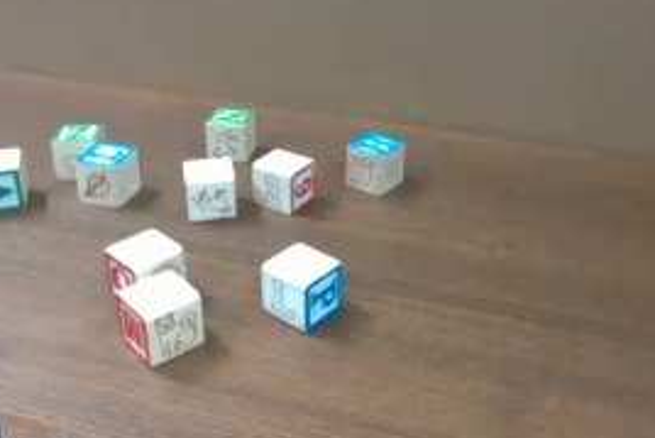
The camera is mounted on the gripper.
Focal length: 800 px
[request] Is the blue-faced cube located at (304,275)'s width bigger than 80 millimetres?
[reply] Nope
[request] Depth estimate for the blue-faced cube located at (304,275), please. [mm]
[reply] 397 millimetres
